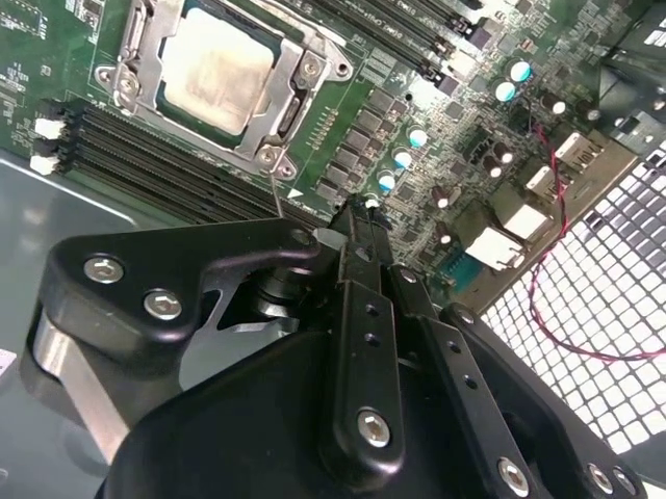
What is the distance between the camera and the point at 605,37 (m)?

0.170m.

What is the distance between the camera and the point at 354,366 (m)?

0.072m.

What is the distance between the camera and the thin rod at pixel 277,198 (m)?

0.215m.

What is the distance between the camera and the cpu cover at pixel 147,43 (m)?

0.174m.

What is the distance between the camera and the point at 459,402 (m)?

0.075m.

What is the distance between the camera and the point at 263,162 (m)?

0.202m.

